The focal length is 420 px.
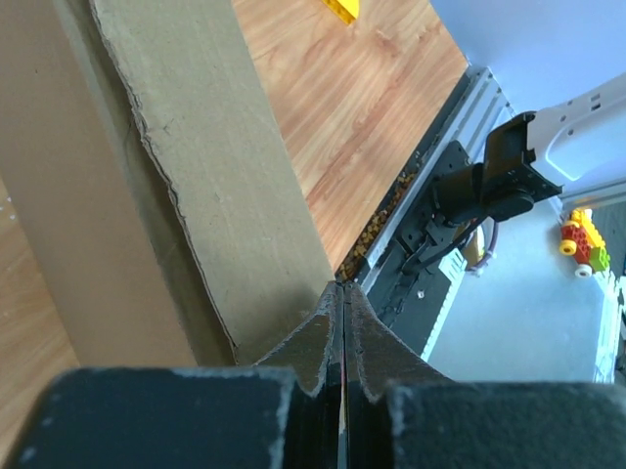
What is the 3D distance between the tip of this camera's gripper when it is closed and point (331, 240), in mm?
258

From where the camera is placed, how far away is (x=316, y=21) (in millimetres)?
458

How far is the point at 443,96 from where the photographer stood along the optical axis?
1.907 ft

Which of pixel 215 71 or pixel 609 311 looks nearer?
pixel 215 71

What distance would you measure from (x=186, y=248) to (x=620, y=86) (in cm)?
36.8

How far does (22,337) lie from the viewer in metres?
0.256

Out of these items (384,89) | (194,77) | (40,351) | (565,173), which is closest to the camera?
(194,77)

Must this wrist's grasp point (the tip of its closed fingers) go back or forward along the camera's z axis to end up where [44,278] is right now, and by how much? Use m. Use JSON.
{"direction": "forward", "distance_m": 0.118}

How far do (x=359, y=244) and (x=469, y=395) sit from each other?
1.346 feet

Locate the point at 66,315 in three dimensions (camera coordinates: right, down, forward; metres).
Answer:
(-0.142, 0.047, 0.255)

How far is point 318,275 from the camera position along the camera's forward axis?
0.480ft

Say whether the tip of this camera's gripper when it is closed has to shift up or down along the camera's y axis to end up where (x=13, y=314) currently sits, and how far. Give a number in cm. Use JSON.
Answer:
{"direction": "down", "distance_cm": 2.7}

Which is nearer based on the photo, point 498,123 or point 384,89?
point 384,89

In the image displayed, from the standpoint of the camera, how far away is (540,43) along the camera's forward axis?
2.026ft

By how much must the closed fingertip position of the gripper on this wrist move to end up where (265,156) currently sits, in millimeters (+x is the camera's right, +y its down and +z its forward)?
(-27, -45, -6)

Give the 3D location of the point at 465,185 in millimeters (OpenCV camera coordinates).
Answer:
(174, -56, 470)

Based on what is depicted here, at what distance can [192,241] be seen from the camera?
0.126 m

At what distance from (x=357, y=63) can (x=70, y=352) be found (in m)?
0.399

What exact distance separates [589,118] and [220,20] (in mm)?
329

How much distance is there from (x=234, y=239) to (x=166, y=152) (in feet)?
0.105

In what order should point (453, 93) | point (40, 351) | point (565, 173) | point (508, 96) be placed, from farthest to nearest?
1. point (508, 96)
2. point (453, 93)
3. point (565, 173)
4. point (40, 351)

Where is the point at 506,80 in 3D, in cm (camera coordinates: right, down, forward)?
(32.5, -25.9, 68.4)

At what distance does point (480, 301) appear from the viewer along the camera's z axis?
53.2 centimetres

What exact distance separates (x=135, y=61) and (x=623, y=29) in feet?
2.240

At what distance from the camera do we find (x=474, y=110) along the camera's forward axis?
0.627m

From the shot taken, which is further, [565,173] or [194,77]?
[565,173]

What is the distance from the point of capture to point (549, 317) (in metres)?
0.635
